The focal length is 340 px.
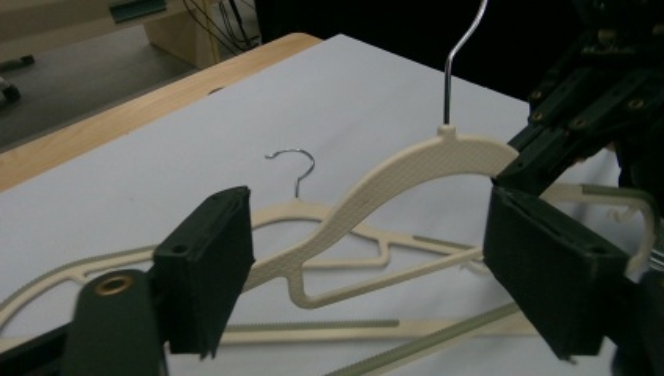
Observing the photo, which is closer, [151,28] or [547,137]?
[547,137]

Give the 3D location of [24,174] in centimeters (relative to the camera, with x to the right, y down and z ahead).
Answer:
(-32.1, -1.3, 35.2)

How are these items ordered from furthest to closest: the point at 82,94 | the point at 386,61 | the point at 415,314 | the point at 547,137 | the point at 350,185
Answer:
the point at 82,94, the point at 386,61, the point at 350,185, the point at 415,314, the point at 547,137

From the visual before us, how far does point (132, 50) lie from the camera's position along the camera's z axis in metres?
1.80

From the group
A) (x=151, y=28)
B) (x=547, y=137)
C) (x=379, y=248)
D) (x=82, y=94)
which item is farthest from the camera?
(x=151, y=28)

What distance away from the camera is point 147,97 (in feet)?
1.54

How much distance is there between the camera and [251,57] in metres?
0.57

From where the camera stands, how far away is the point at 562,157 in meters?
0.17

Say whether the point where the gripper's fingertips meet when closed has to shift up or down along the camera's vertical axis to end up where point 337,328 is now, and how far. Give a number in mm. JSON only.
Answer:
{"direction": "down", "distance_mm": 92}

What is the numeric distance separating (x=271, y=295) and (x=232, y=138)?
20.0cm

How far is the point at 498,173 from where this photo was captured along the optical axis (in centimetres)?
17.2

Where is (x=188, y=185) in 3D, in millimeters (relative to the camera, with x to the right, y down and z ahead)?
(-139, -2, 332)

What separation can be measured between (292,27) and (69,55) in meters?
1.23

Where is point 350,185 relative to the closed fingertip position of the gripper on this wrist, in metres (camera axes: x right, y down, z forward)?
(0.009, -0.008, 0.230)

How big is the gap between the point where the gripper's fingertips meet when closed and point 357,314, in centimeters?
16.2

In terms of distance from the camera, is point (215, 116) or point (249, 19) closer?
point (215, 116)

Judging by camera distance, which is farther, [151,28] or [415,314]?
[151,28]

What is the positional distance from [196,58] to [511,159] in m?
1.81

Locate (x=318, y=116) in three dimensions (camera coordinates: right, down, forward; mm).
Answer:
(-15, -88, 423)

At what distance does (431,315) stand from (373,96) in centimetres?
30.6

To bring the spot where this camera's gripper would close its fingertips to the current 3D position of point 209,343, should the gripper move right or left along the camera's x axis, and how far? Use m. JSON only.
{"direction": "left", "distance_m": 0.036}

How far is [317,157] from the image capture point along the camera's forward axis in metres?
0.37

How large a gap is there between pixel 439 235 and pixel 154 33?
2009mm

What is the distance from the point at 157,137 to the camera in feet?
1.25

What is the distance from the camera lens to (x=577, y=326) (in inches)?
2.65

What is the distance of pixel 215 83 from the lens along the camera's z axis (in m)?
0.50
